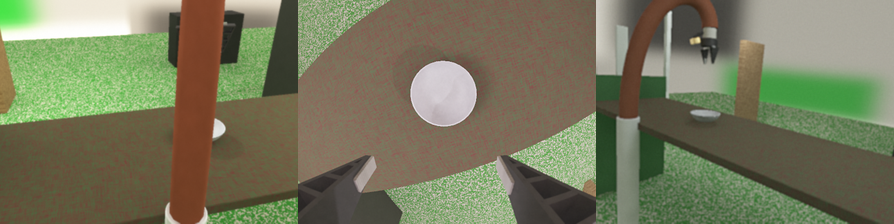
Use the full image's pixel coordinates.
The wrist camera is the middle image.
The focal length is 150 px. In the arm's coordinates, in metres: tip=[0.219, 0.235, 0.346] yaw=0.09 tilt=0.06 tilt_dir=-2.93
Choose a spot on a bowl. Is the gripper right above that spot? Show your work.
Bowl: at (443, 93)
Where the gripper would land: (450, 94)
Error right in the image ≈ -0.015 m
Error up in the image ≈ 0.002 m
Image right, in the arm's axes = (cos(yaw), sin(yaw)) = (cos(0.09), sin(0.09)) = (0.996, 0.090)
Image up, in the arm's axes = (-sin(yaw), cos(yaw)) = (-0.090, 0.996)
Move = error right × image right + error up × image up = -0.015 × (0.996, 0.090) + 0.002 × (-0.090, 0.996) = (-0.015, 0.001) m
Target = tip + move = (0.219, 0.235) + (-0.015, 0.001) = (0.204, 0.236) m
Distance to move = √((-0.015)² + 0.001²) = 0.015 m
Lined up (within 0.02 m)? 0.015 < 0.02, so yes
